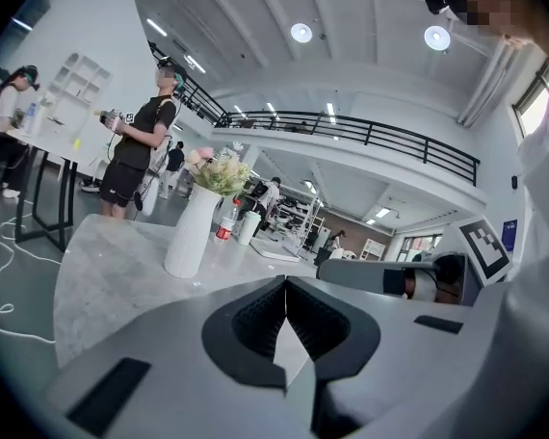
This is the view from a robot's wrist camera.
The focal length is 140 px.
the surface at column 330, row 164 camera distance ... 2880mm
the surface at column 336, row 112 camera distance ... 5267mm
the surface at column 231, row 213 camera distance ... 664mm
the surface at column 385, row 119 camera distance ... 2547mm
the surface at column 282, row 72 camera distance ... 3996mm
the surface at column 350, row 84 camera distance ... 2988mm
